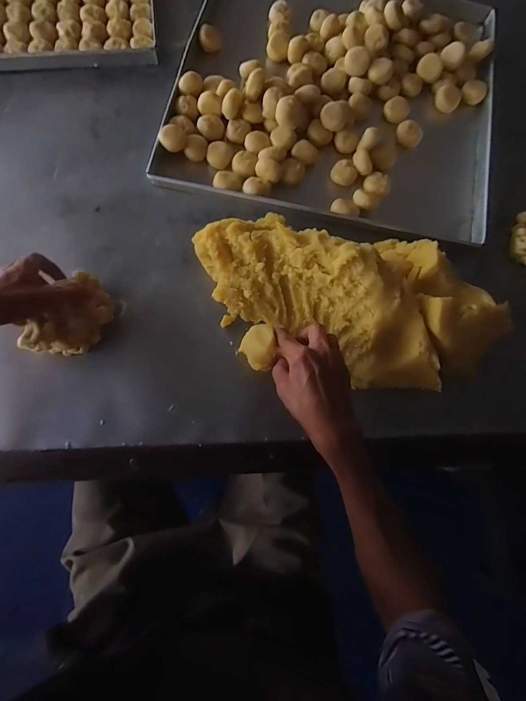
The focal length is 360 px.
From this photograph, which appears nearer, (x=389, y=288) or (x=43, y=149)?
(x=389, y=288)

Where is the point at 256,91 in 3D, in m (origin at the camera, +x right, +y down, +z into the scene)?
(-0.010, -0.394, 0.545)

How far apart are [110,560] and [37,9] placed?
2.879 feet

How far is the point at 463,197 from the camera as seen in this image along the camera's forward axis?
600 millimetres

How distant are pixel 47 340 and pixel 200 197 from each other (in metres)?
0.297

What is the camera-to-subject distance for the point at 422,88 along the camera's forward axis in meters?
0.616

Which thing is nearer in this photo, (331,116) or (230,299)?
(230,299)

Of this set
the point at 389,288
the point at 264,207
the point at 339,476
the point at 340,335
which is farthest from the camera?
the point at 264,207

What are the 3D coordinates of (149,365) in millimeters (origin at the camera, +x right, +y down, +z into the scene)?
(-155, 20, 493)

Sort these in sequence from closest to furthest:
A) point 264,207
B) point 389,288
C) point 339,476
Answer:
point 339,476 < point 389,288 < point 264,207

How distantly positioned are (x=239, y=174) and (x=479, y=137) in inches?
16.29

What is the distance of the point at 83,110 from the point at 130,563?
0.694m

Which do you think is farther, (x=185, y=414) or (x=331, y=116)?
(x=331, y=116)

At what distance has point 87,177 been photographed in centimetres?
54.7

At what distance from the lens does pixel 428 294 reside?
0.452 m

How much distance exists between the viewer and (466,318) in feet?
1.448

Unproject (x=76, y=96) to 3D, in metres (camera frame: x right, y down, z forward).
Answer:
(-0.303, -0.413, 0.582)

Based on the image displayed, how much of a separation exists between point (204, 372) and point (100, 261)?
0.731 ft

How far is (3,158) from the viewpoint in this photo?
54.0cm

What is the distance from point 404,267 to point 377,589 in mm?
380

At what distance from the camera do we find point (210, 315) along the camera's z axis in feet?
1.666

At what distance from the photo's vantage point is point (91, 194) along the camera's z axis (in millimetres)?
540

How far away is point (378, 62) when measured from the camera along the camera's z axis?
58.3cm
